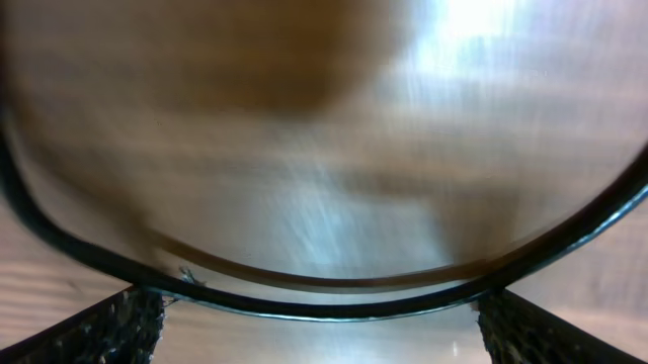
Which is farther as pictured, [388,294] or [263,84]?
[388,294]

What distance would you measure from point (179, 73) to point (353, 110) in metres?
0.04

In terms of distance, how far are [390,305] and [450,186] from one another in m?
0.04

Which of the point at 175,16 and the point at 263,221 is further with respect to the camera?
the point at 263,221

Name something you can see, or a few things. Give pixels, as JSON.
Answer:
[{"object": "thick black cord", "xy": [324, 310]}]

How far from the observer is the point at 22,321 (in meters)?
0.12

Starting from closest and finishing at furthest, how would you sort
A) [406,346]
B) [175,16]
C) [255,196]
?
[175,16], [255,196], [406,346]

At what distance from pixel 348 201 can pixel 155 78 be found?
52 millimetres

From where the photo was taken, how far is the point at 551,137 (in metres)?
0.07

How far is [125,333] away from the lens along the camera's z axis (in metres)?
0.08

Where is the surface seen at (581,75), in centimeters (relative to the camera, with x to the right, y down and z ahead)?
(5.1, -2.1, 6.5)

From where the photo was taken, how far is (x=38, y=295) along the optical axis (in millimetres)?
109

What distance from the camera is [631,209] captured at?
0.08m

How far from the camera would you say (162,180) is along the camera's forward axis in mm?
82

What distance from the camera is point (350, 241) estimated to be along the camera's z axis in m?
0.09

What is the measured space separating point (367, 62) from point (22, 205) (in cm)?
9.8

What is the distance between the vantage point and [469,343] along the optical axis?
0.358ft

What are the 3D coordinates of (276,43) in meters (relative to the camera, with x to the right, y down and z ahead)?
(-0.009, -0.027, 0.065)
